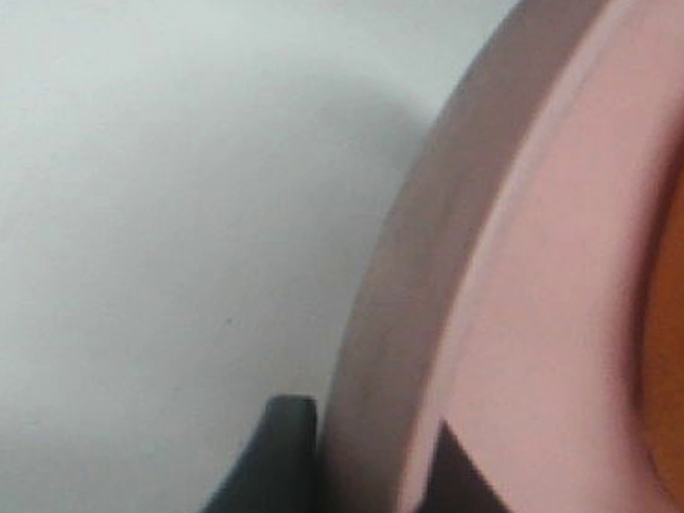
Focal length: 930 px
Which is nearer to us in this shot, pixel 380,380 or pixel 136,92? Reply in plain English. The nearer one is pixel 380,380.
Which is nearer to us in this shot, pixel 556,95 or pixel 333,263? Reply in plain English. The nearer one is pixel 556,95.
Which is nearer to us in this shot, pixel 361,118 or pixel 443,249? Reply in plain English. The nearer one is pixel 443,249.
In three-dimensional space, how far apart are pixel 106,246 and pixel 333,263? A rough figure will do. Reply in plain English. The distance is about 7 cm.
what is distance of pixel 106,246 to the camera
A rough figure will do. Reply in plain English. Its depth is about 22 cm.
